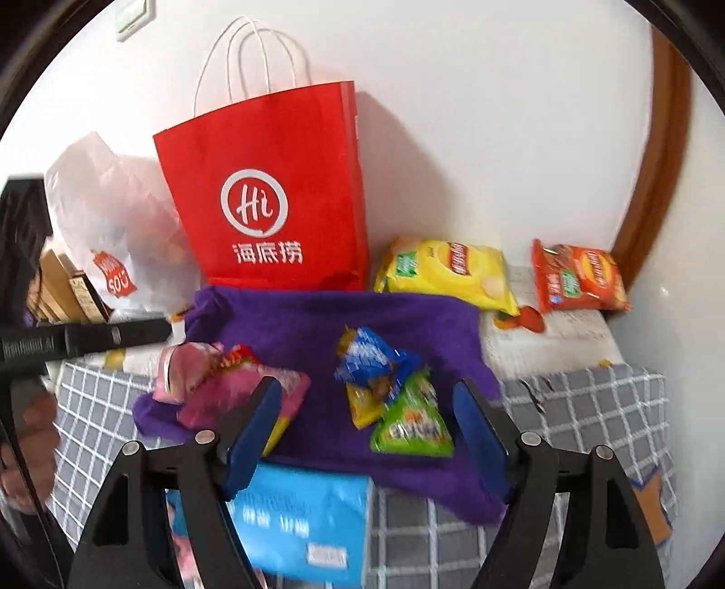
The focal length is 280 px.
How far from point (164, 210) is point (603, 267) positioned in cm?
68.8

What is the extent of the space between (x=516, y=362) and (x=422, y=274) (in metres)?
0.159

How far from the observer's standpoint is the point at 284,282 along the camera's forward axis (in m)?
0.345

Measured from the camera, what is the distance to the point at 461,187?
348 mm

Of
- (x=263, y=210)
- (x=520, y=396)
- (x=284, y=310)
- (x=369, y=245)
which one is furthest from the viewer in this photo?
(x=369, y=245)

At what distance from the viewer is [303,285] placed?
344 millimetres

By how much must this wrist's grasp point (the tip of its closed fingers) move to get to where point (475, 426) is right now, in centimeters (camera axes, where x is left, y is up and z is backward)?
(-3.7, -0.5, 4.2)

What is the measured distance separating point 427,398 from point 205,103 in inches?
17.57

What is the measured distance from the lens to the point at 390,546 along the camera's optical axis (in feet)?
0.554

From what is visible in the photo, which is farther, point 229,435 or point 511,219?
point 511,219

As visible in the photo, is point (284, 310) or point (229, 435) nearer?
point (229, 435)

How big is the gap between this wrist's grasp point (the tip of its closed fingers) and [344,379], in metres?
0.103

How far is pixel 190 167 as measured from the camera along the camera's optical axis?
0.778ft

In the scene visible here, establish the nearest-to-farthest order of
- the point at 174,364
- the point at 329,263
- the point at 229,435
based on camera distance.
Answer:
1. the point at 229,435
2. the point at 174,364
3. the point at 329,263

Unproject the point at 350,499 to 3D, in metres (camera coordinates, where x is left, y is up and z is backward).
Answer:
(0.012, -0.129, -0.157)

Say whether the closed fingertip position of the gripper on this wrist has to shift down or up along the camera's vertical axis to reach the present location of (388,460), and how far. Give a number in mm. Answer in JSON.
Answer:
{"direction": "down", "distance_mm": 98}

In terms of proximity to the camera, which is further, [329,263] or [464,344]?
[329,263]

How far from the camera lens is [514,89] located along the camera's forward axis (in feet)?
0.762

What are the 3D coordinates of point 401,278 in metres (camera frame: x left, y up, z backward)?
(-0.041, 0.037, -0.345)

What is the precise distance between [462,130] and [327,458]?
0.400m

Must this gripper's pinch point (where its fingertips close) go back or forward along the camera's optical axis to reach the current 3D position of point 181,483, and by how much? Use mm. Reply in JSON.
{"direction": "back", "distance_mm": 80}

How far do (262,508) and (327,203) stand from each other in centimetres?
27.4

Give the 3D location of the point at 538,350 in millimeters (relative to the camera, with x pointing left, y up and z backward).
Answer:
(-213, -52, -302)

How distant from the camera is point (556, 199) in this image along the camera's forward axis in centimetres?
33.3

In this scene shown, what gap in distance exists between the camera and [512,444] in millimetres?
68

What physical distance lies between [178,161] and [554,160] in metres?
0.485

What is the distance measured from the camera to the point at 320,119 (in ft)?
0.667
